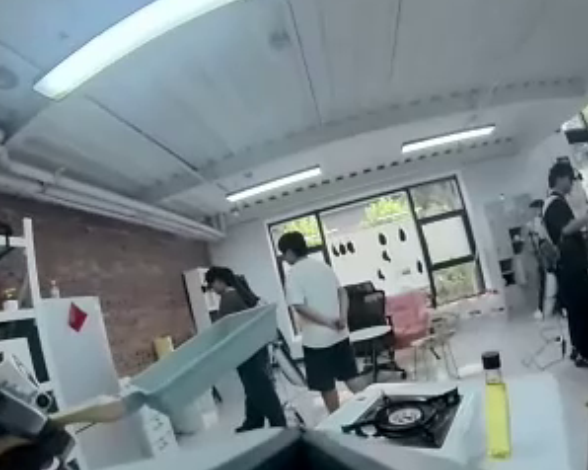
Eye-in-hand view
Give me the range from the camera to the spot at pixel x=156, y=186. Round it.
Answer: about 12ft
Which is farther away in this picture, the spot at pixel x=235, y=346 or the spot at pixel x=531, y=160?
Answer: the spot at pixel x=531, y=160
Looking at this photo, what's the depth of the spot at pixel x=555, y=342? Round it.
Answer: about 8ft
checking depth order, the spot at pixel x=320, y=54 or the spot at pixel x=218, y=206 nearer the camera?
Answer: the spot at pixel x=320, y=54
